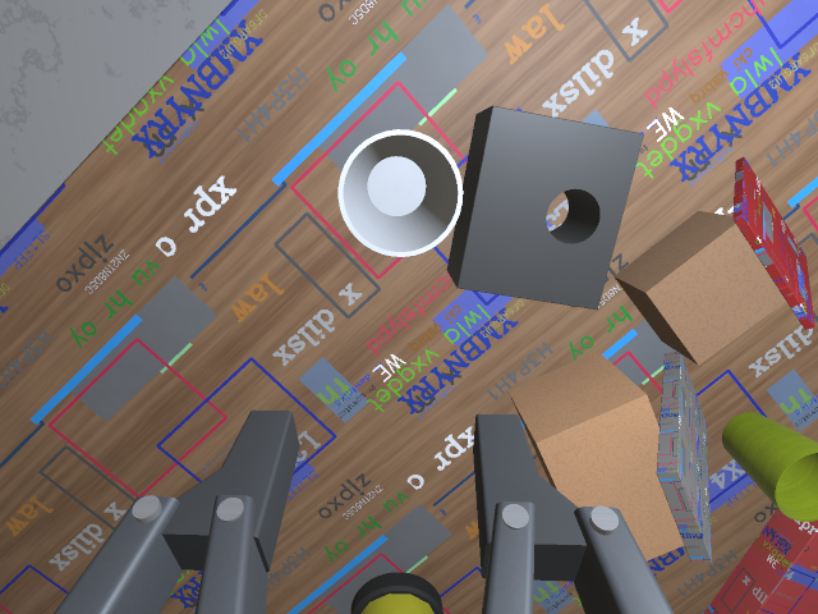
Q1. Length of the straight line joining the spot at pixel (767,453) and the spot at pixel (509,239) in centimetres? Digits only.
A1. 28

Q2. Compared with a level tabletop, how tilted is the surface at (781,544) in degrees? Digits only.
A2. 90

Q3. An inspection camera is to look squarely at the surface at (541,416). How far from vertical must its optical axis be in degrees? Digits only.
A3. 90

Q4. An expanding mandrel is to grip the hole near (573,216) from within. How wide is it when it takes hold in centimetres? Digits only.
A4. 4

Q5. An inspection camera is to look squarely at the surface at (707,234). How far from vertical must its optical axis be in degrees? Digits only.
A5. 90

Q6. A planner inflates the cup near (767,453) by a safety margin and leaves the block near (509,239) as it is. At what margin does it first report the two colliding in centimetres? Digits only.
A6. 19

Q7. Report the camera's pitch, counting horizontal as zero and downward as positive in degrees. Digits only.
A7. 75

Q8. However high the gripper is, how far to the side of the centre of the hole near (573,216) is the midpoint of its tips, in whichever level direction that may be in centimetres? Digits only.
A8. 13

